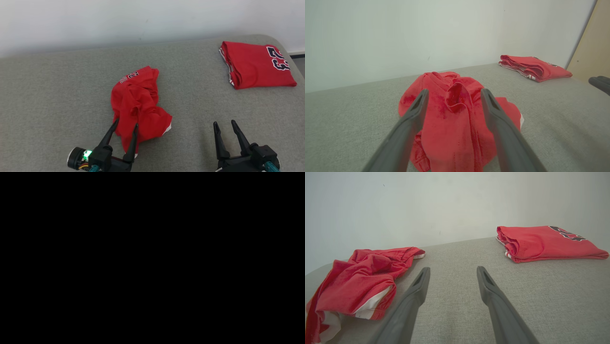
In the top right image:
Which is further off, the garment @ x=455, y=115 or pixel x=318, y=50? pixel x=318, y=50
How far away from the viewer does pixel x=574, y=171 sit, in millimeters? 173 mm
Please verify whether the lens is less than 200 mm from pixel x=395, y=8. no
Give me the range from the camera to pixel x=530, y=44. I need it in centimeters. 81.7 cm
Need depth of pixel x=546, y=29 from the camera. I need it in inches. 32.6 in
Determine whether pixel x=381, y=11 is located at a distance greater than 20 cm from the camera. yes
